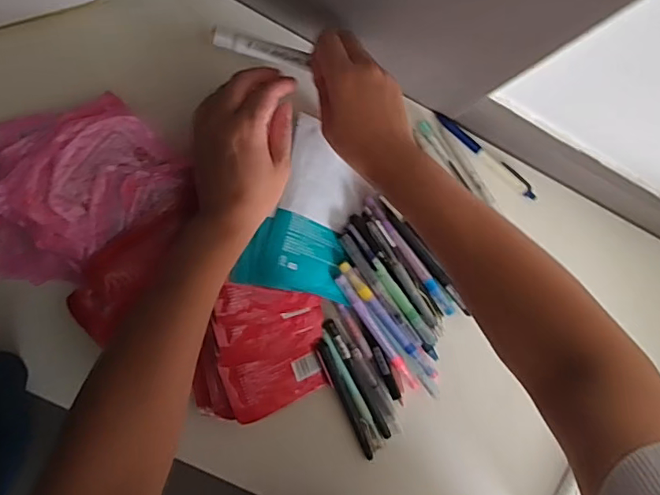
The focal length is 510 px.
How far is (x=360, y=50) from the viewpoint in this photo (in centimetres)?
42.8

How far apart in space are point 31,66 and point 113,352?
34.4cm

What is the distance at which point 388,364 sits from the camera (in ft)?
1.75

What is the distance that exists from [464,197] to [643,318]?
35.7 centimetres

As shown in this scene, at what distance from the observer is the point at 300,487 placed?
628mm

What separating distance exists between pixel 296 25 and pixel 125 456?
0.40m

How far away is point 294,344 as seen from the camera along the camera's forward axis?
512 millimetres

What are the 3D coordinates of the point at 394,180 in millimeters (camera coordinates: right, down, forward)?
(53, -55, 421)

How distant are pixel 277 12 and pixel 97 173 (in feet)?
0.76

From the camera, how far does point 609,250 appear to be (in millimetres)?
598

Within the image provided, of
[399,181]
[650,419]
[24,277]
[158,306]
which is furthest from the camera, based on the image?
[24,277]

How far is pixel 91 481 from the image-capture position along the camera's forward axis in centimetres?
31.9

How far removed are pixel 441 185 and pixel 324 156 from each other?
0.14 m

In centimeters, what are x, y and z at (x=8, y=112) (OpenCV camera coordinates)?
(-33.8, -14.2, 52.7)

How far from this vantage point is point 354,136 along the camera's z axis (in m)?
0.42

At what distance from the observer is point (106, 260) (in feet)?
1.53

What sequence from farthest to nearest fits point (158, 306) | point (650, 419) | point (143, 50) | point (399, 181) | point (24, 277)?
point (143, 50) > point (24, 277) > point (399, 181) > point (158, 306) > point (650, 419)

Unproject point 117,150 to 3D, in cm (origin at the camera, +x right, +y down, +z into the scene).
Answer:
(-20.2, -9.2, 47.6)

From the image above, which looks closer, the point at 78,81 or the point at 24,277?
the point at 24,277

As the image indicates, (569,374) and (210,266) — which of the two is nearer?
(569,374)

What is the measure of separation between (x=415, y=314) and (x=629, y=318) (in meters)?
0.28

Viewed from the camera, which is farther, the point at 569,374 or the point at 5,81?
the point at 5,81

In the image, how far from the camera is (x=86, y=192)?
467mm
